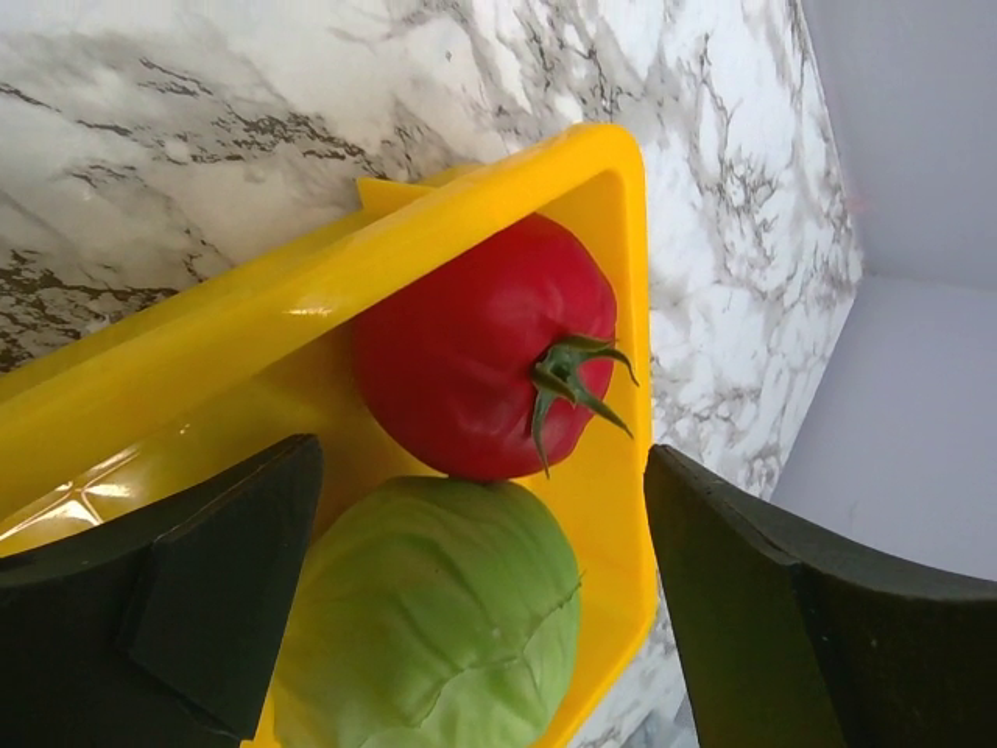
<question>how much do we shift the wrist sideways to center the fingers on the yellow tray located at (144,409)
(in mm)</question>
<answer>Close to 51 millimetres to the left.</answer>
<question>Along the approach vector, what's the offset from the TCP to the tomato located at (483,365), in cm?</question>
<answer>Something like 1.7 centimetres.</answer>
